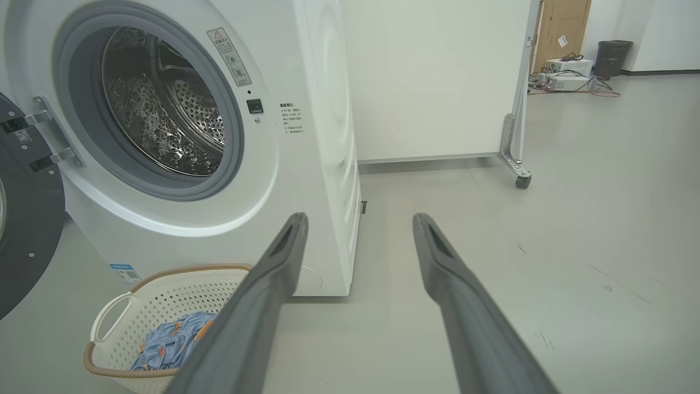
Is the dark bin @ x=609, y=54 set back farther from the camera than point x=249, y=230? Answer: Yep
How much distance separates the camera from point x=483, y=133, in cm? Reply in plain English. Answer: Roughly 104.7cm.
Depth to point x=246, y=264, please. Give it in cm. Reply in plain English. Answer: Its depth is about 58.6cm.
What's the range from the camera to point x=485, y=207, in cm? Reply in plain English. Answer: That's 89.4cm.
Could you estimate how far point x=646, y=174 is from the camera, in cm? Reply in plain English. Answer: It's 93.8cm away.
